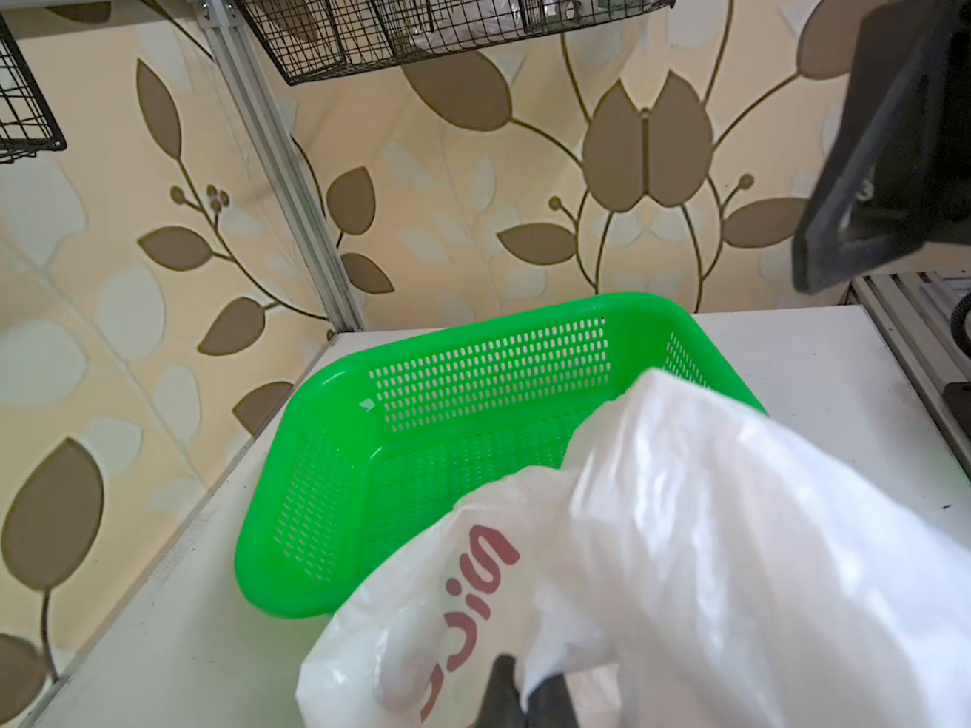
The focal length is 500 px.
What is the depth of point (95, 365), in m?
0.444
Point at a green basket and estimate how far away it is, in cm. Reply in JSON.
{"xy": [448, 408], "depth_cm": 52.1}
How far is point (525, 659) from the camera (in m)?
0.086
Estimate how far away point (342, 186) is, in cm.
67.9
